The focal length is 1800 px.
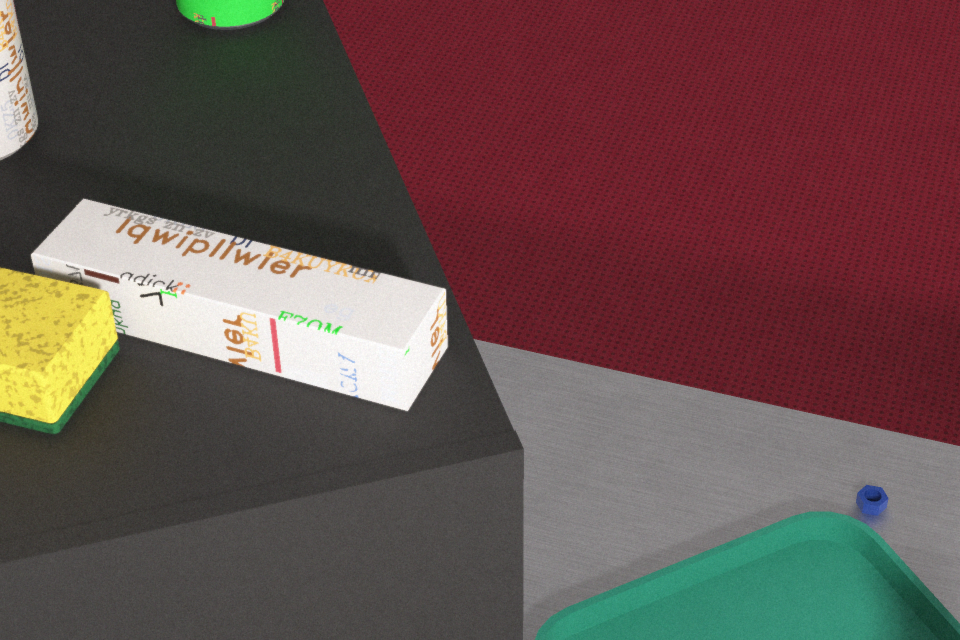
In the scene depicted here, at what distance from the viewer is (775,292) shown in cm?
273.0

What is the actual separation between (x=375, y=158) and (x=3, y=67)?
0.664ft

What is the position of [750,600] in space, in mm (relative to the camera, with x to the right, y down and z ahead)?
(185, 192, 1232)

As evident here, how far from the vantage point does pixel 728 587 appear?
124.1 cm

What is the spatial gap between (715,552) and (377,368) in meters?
0.48

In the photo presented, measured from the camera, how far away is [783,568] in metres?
1.25

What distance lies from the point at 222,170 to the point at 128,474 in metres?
0.23

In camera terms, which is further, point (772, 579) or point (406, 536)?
point (772, 579)

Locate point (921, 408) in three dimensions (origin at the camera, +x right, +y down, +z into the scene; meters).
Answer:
(0.621, 0.124, 2.534)

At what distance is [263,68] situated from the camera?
1.05 meters

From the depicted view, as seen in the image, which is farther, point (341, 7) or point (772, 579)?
point (341, 7)

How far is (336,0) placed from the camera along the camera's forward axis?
339.3 centimetres

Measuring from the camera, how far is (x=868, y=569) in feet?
4.11

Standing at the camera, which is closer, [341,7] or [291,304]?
[291,304]

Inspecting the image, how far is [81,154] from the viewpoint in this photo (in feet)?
3.25

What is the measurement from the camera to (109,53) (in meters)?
1.07

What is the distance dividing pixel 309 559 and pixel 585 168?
2.20m

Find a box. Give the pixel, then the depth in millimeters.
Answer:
(253, 302), 834 millimeters
